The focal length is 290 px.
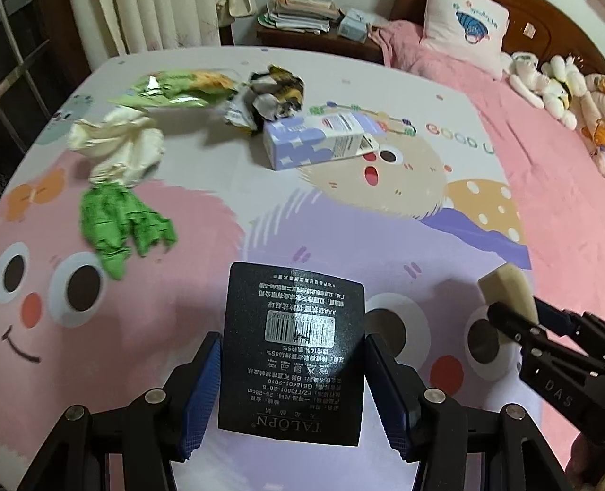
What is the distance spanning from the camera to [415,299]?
23.6 cm

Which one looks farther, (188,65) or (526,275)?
(188,65)

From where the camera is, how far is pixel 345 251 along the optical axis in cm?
25.0

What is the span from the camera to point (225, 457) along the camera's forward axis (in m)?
0.162

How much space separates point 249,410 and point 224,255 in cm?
15.7

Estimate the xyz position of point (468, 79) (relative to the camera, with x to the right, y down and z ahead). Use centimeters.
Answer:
(58.4, -59.6, 78.4)

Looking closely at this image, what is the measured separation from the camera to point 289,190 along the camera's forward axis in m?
0.274

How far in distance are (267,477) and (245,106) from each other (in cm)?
32.2

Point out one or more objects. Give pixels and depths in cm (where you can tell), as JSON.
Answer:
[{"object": "cartoon bedsheet", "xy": [234, 200], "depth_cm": 26.2}, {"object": "black printed card box", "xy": [293, 351], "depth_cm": 10.4}, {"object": "pillow", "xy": [465, 23]}, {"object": "lilac carton", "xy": [319, 139], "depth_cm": 26.3}, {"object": "dark crumpled wrapper", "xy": [276, 97], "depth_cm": 24.8}, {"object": "green wrapper", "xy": [177, 87], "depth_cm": 24.5}]

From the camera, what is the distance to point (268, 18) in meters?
0.903

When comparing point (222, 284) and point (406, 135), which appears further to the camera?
point (406, 135)

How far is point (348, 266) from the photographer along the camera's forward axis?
24.4 cm

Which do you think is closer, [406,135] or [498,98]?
[406,135]

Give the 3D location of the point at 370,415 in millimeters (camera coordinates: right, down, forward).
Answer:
(52, 126, 188)

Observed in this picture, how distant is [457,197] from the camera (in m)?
0.300

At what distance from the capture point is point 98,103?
1.087ft

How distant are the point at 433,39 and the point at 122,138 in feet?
3.864

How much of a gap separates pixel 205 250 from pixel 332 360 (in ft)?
0.543
